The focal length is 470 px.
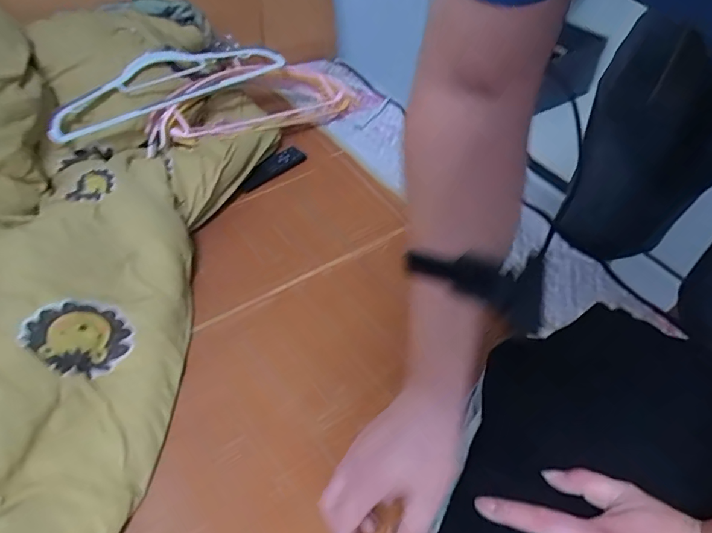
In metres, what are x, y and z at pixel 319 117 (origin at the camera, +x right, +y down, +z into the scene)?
(-0.077, -0.315, 0.984)

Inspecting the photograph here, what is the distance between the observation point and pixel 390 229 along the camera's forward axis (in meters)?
0.782

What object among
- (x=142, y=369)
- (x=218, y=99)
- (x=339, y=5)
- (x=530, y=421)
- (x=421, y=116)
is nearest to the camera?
(x=421, y=116)

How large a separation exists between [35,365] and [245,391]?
0.761 ft

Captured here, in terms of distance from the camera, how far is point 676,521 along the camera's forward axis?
0.373 metres

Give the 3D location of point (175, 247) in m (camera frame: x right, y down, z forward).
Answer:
(-0.264, -0.028, 0.681)

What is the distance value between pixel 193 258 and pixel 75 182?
200mm

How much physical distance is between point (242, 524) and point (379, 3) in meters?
1.353

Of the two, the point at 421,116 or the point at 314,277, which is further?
the point at 314,277

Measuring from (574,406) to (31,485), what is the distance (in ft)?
1.788

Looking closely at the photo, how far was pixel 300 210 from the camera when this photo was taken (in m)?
0.809

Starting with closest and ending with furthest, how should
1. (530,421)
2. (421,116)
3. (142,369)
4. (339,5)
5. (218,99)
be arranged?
(421,116) < (530,421) < (142,369) < (218,99) < (339,5)

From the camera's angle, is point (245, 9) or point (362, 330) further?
point (245, 9)

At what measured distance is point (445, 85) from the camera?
13.54 inches

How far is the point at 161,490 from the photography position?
0.499 meters

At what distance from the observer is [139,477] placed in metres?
0.503

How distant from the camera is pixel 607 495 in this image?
402 millimetres

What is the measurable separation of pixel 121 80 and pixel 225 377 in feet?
1.851

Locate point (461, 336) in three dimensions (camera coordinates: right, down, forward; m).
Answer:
(0.086, 0.057, 0.380)

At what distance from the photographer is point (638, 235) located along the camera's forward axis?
29.43 inches

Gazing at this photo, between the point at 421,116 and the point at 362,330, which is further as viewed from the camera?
the point at 362,330

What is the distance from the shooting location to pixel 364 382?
0.591m

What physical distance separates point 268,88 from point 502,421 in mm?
811
